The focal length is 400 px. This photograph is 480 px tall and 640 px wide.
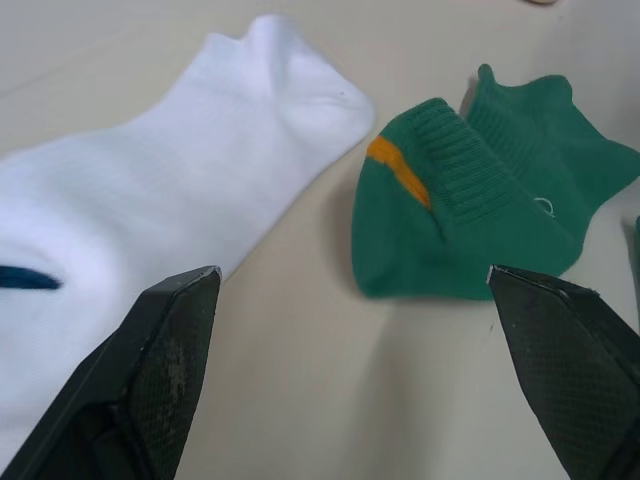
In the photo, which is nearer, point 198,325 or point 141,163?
point 198,325

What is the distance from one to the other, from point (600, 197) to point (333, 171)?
0.464 ft

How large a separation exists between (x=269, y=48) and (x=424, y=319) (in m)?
0.16

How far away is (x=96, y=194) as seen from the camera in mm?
142

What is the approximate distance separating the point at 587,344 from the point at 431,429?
0.248 ft

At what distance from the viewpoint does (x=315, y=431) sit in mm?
118

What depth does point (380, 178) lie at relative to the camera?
0.14 metres

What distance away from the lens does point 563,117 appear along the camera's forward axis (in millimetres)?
231

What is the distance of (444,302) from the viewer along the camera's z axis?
156 mm

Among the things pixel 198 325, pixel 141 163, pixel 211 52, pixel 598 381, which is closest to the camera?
pixel 598 381

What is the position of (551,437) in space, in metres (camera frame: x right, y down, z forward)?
(0.044, 0.038, 0.074)

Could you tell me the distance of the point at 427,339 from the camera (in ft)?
0.47

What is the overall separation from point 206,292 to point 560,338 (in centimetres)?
7.3

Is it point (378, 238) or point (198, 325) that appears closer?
point (198, 325)

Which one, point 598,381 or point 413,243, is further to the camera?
point 413,243

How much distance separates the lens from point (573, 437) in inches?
2.66

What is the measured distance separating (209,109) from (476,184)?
130 mm

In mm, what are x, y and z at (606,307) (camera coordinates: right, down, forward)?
(51, 12, 69)

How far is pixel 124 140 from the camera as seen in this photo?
0.569ft

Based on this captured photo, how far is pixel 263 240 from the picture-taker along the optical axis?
15.7 centimetres

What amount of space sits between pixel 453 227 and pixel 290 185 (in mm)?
72

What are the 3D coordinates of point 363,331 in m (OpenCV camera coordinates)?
(0.015, 0.034, 0.142)

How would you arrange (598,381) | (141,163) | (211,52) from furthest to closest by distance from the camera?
1. (211,52)
2. (141,163)
3. (598,381)
